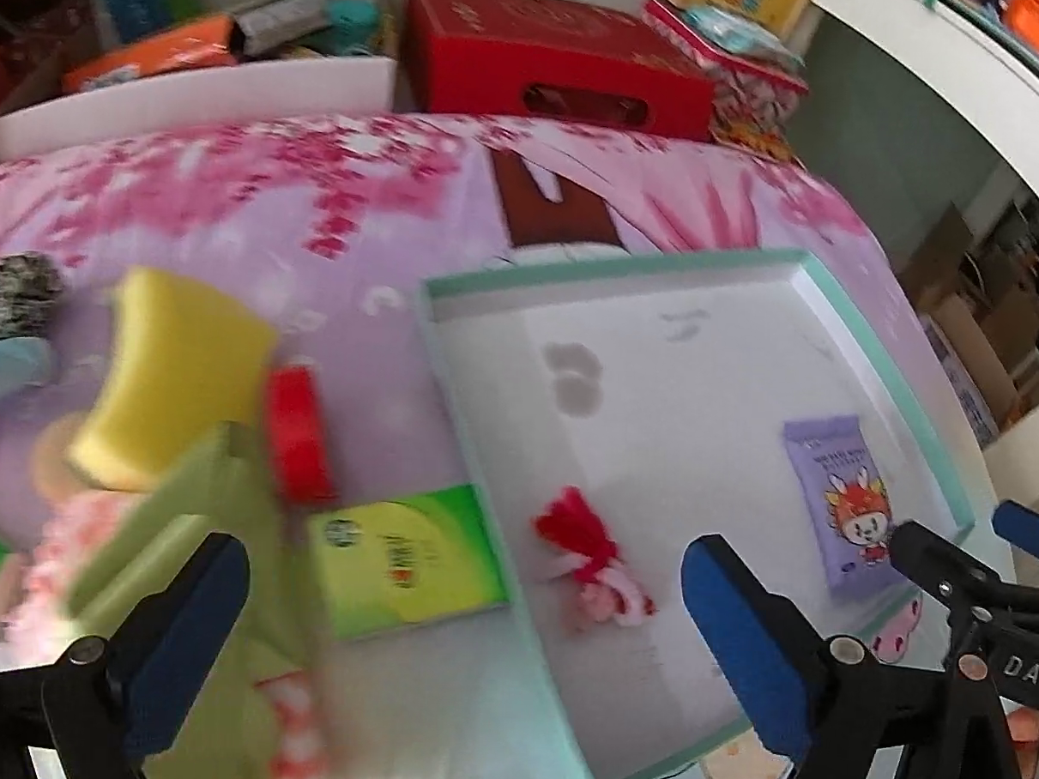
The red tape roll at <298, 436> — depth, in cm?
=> Estimated at 17.0 centimetres.
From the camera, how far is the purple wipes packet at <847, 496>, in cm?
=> Approximately 22.0 centimetres.
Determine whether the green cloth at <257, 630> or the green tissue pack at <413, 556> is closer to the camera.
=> The green cloth is in front.
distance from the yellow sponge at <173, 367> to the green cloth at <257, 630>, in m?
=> They're about 0.098 metres apart.
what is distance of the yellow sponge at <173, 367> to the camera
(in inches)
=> Around 6.8 inches.
